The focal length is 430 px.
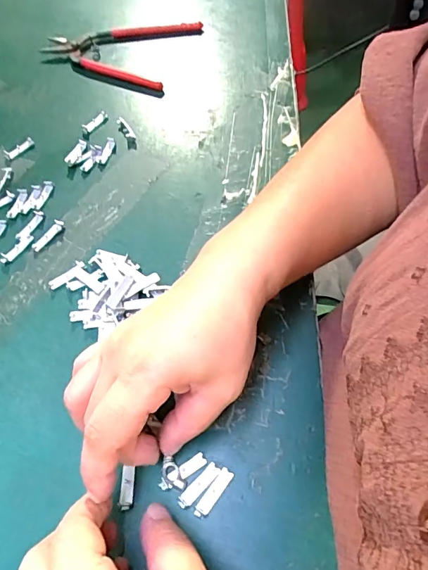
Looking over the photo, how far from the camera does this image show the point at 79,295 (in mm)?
310

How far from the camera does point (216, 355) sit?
8.30 inches

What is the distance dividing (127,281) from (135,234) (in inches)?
1.89

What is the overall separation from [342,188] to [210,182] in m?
0.127

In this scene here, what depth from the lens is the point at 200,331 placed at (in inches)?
8.28

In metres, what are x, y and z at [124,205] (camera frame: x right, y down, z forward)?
(-0.073, -0.066, 0.353)

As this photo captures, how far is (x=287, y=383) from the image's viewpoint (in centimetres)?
27.1

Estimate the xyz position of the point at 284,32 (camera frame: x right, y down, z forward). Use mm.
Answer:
(74, -265, 450)

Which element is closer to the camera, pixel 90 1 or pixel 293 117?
pixel 293 117

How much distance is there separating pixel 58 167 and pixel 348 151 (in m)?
0.245

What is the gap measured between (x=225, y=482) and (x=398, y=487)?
113 millimetres

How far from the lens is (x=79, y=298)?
30.9cm

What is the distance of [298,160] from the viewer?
0.931 ft

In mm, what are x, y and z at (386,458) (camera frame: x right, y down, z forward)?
(65, 66, 163)

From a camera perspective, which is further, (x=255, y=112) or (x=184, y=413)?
(x=255, y=112)

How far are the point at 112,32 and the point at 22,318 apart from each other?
0.329 m

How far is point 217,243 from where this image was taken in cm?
25.3

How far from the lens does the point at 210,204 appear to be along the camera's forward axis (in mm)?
345

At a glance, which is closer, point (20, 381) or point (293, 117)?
point (20, 381)

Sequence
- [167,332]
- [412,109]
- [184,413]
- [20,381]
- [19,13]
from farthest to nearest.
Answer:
[19,13], [20,381], [412,109], [184,413], [167,332]

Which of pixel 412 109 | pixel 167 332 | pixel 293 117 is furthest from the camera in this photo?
pixel 293 117

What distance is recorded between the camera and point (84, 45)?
1.487ft

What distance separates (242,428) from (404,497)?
0.120m
